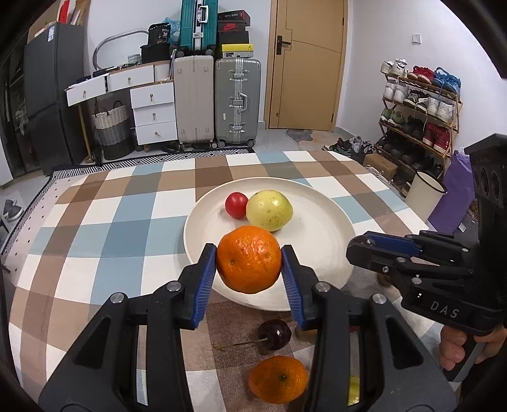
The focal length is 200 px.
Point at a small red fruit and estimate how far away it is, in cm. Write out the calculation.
Position in the image: (236, 204)
Opposite edges: (233, 218), (238, 192)
Size in pixels = √((238 - 233)² + (218 - 192)²) = 26 px
Actual size ≈ 3.7 cm
Distance from the camera = focal length · actual size / size in pixels = 200 · 3.7 / 26 = 28.5 cm
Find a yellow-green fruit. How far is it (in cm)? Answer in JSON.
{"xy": [269, 210], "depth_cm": 23.7}
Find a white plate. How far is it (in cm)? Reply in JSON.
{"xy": [320, 250], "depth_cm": 24.0}
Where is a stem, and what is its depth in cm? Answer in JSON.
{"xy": [247, 343], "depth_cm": 14.9}
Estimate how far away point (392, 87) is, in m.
1.128
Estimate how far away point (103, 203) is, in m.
0.300
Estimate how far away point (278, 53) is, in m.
1.722
